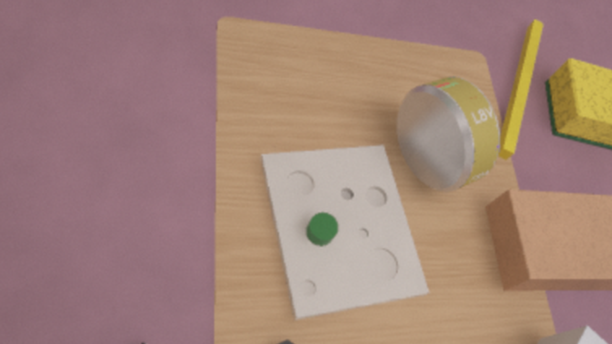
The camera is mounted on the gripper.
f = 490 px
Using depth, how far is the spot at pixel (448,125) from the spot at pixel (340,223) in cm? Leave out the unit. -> 10.6
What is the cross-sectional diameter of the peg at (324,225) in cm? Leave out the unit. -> 2.2
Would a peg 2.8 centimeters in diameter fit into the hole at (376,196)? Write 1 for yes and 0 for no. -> 0
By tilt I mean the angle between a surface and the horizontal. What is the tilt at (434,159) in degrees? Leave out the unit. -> 90
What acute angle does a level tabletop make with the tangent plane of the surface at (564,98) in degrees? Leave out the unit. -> 90
